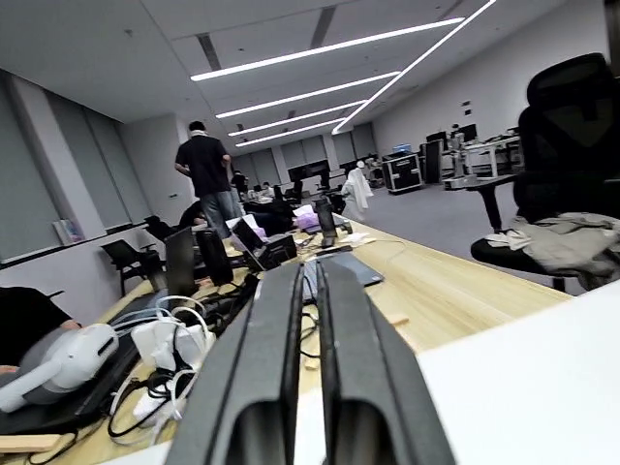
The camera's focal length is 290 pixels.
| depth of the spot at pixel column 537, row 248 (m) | 1.182 |
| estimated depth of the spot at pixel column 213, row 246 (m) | 1.079 |
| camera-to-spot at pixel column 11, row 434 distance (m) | 0.468 |
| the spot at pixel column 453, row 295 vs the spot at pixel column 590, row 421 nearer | spot at pixel column 590, row 421 |
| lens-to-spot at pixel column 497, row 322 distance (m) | 0.475 |
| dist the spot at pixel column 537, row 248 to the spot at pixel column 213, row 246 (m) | 1.271 |
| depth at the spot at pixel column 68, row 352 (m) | 0.533 |
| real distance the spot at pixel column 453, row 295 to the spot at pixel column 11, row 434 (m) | 0.821 |
